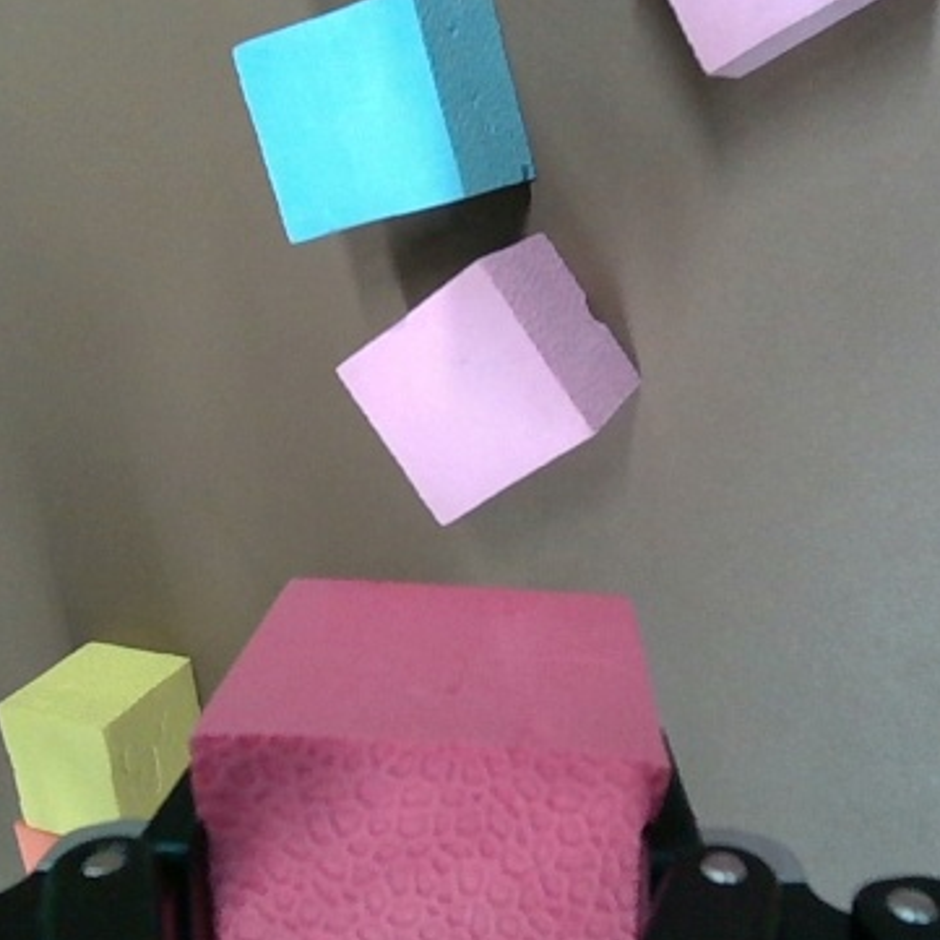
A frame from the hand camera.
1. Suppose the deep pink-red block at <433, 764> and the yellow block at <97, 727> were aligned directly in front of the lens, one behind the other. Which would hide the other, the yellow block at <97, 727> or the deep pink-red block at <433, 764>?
the deep pink-red block
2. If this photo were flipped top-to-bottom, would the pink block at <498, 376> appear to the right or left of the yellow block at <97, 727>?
right
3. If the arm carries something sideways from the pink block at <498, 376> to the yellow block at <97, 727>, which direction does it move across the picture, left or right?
left
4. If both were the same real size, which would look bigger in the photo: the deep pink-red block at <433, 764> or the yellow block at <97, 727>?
the deep pink-red block
